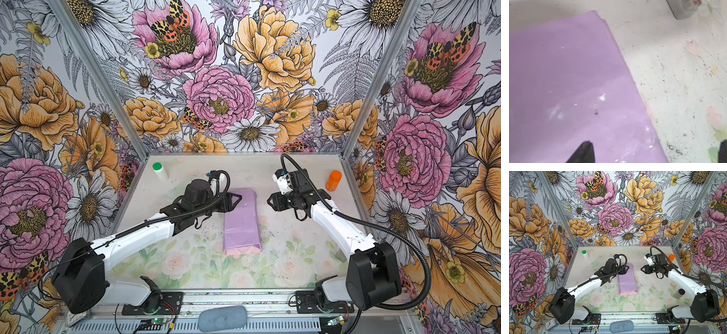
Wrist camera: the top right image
Work out how far the paper seen at 546,96 is from the camera's viewpoint. (in millimeters) -> I'd say 196 mm.
Compute the depth of the spot at 582,75 in camera coordinates. (in millimeters) -> 212 mm.
If you stretched a string from the spot at 524,127 straight to the paper seen at 546,96, how long would it be, in millimeters? -> Roughly 24 mm in a straight line.
How far is the spot at 673,55 to the spot at 582,75, in millimeters? -> ~212 mm
How far does the camera sit from the spot at 693,7, in millimeters? -> Estimated at 373 mm.
Which is the far one, the spot at 673,55 or the spot at 530,35? -> Looks like the spot at 673,55.
Depth of the spot at 524,127 from the viewer, in millimeters? -> Roughly 186 mm from the viewpoint.
